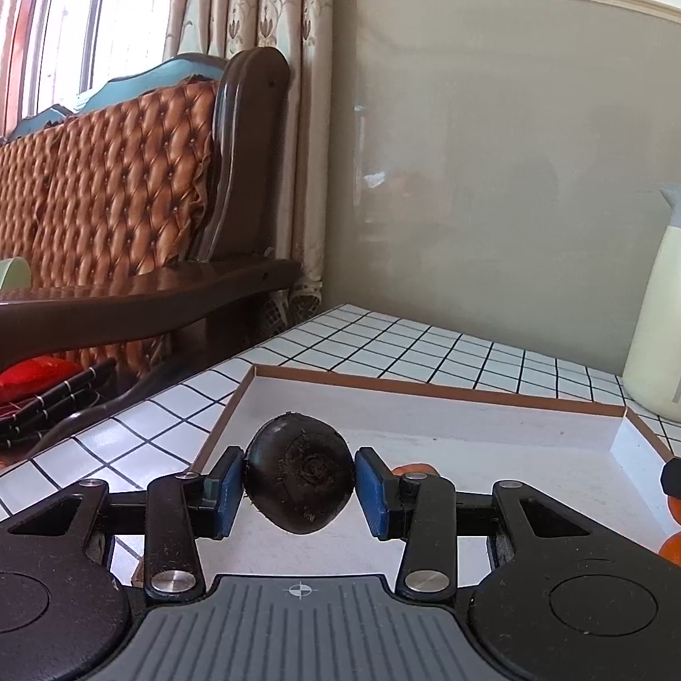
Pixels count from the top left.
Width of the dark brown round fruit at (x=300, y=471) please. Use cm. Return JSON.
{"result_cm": 3.9}

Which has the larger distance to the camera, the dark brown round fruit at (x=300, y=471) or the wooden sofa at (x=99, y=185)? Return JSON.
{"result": "wooden sofa"}

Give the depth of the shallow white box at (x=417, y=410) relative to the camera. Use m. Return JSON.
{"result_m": 0.326}

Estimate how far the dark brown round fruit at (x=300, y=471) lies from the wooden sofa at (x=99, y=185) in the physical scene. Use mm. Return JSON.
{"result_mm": 707}

